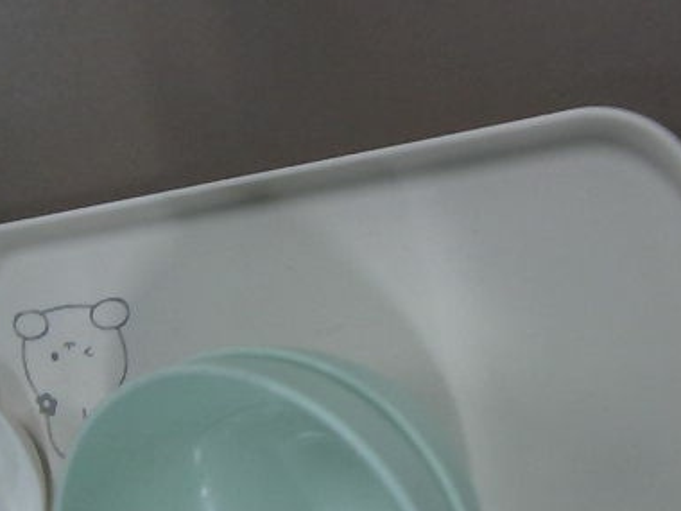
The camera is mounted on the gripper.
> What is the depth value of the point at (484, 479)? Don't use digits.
Twenty-seven centimetres
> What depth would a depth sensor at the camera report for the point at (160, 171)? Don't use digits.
Thirty-two centimetres
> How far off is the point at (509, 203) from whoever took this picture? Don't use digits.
Twenty-six centimetres
